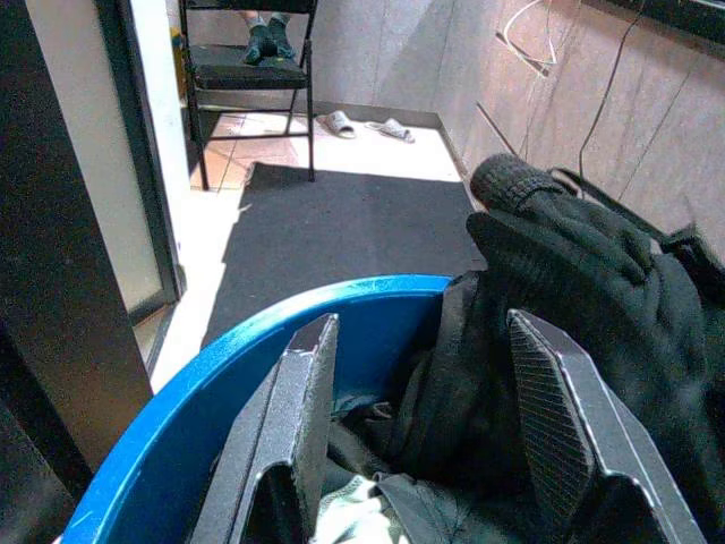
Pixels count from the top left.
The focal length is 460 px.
<question>Tell me the distance from the camera to point column 630, row 295. Answer in inches. No need to be exact. Just the number.</question>
<answer>7</answer>
<question>Point column 310, row 348 vs point column 657, row 330: is the first one nearer the camera? (Y/N)</question>
<answer>Y.</answer>
<question>Nearer to camera: point column 116, row 111, or point column 172, row 184?</question>
<answer>point column 116, row 111</answer>
<question>Point column 116, row 20 from point column 310, row 348, distance, in inches? No need to be exact. Just the number.</question>
<answer>36</answer>
<question>the depth at point column 685, row 168, in inches? No need to be exact. Just the number.</question>
<answer>30</answer>
<question>i need the depth for point column 116, row 20
Answer in inches. No need to be exact. Just the number.</question>
<answer>31</answer>
<question>Point column 630, row 295 from point column 685, row 168, distance, in inches? No need to be exact. Just the number.</question>
<answer>30</answer>
